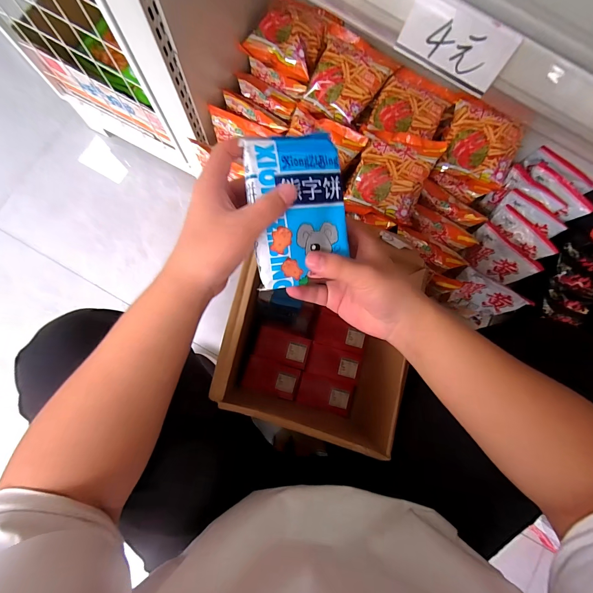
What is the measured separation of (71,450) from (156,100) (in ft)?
1.74

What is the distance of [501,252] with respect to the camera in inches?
23.51

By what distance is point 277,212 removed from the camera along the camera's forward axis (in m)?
0.27

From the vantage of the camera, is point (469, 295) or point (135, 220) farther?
point (135, 220)

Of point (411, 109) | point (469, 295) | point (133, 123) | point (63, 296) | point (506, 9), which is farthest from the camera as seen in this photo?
point (63, 296)

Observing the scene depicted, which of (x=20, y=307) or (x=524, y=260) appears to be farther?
(x=20, y=307)

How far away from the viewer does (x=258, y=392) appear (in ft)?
1.88

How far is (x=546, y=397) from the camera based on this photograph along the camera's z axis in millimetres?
268

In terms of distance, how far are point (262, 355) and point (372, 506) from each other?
31.3 centimetres

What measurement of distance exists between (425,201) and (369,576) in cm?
56.4

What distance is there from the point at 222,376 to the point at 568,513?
37.4 centimetres

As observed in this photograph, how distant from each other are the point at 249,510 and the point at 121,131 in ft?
2.71

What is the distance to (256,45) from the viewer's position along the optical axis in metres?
0.54

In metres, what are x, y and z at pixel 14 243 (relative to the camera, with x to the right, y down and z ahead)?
(-0.684, -0.128, 0.751)

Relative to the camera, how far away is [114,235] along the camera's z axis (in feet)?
2.60

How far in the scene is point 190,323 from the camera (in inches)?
11.21

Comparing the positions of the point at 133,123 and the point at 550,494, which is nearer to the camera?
the point at 550,494

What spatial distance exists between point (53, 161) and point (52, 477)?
83.7 centimetres

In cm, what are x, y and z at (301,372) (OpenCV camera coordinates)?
(1.1, 14.8, 60.0)

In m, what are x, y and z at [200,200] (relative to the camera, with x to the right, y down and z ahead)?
(-0.083, -0.083, 0.265)

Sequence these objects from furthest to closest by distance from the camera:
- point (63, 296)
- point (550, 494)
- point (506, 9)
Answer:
point (63, 296) > point (550, 494) > point (506, 9)

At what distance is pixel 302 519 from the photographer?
31.6 centimetres

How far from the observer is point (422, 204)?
0.59 metres
